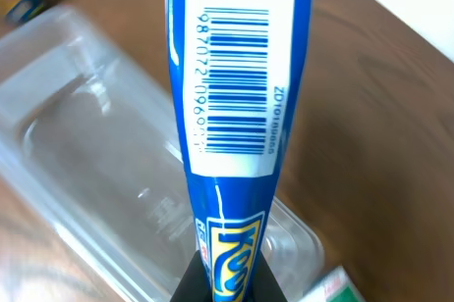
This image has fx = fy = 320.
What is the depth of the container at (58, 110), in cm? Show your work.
Physical size ≈ 19.0 cm
Edge pixels: (36, 211), (160, 87)
Size in the image = √((160 - 36)² + (211 - 87)²) = 175 px
Distance = focal length · physical size / size in the image = 320 · 19.0 / 175 = 34.7 cm
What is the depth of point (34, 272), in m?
0.309
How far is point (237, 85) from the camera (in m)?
0.056
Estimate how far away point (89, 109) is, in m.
0.362
